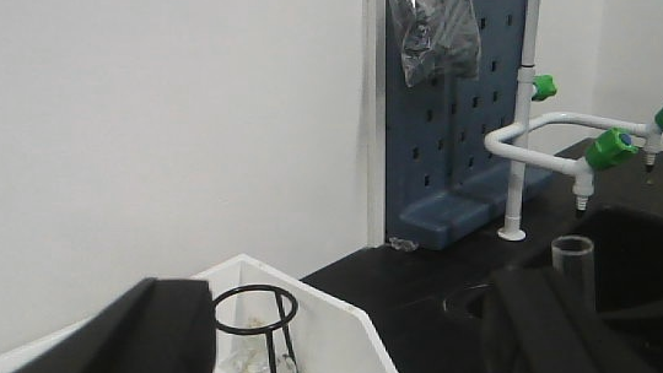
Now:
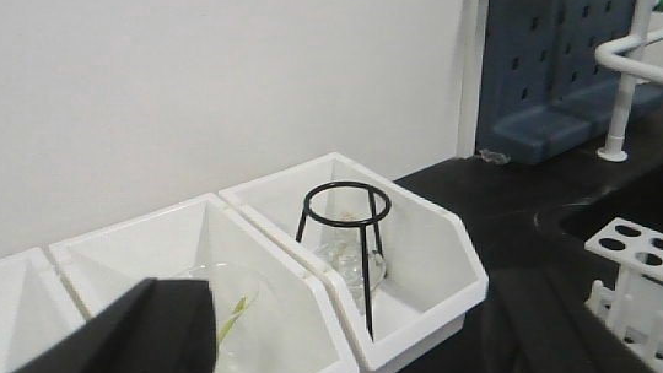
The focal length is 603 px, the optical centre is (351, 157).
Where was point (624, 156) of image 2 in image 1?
[522, 235]
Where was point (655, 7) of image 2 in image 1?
[533, 98]
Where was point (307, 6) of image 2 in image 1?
[208, 111]
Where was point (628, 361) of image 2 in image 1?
on the gripper
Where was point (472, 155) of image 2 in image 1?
[382, 243]
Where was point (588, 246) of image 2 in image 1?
hidden
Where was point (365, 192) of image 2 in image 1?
[272, 294]
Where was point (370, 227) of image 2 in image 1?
[278, 331]
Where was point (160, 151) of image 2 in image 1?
[53, 267]
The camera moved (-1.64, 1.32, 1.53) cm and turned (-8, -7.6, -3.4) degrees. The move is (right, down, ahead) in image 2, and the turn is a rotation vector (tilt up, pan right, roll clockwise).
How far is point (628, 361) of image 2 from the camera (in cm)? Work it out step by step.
Same point in image 1: it moves with the camera, so can't triangulate
Depth by eye ≈ 9.4 cm
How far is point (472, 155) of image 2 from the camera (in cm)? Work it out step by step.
Same point in image 1: (382, 243)
Lens distortion: small
Corrected for the turn = (382, 243) rotated by (8, 7.6, 3.4) degrees = (460, 163)
Shift in x = 460 - 472 = -12 px
Pixels from centre = 460 - 351 = 109 px
Depth = (focal length × move right - pixels from centre × move ahead) / shift = (603 × (-1.64) - 109 × 1.53) / (-12) = (-988.92 - 166.77) / (-12) = -1155.69 / (-12) = 96.3 cm
